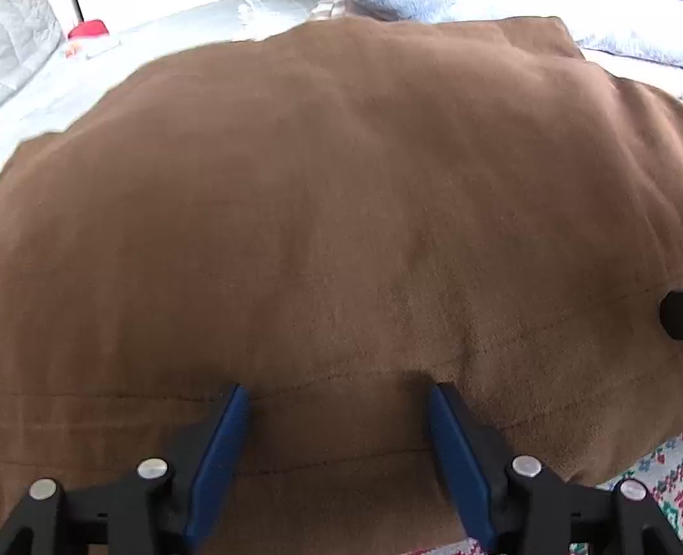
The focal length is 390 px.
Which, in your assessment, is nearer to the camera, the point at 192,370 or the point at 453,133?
the point at 192,370

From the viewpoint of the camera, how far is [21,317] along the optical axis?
0.13m

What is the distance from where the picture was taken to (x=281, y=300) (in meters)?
0.13

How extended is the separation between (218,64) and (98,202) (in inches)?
5.87

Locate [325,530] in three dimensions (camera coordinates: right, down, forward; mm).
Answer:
(-5, 73, 93)

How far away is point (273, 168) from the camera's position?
17.4 cm

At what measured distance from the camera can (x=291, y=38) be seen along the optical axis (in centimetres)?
26.5

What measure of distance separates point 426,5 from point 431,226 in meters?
0.30

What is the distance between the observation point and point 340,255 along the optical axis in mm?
140

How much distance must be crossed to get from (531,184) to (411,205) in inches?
2.29

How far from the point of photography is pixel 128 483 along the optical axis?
0.06 metres

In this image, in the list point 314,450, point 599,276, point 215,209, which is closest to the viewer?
point 314,450

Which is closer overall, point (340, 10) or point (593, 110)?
point (593, 110)

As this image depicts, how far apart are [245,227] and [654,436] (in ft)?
0.58

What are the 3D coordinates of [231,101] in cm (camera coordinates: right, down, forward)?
(-6.6, -10.8, 21.2)

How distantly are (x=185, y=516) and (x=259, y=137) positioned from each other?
0.18 m

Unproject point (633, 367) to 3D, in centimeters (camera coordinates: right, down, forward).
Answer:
(10.6, 3.1, 10.7)

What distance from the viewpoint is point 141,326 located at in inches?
5.09

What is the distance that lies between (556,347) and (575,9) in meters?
0.39

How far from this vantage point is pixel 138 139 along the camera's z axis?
7.65 inches

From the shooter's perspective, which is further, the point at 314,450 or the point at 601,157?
the point at 601,157

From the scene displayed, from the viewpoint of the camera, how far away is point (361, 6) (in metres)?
0.33

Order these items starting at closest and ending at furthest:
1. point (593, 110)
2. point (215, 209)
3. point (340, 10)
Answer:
point (215, 209) < point (593, 110) < point (340, 10)
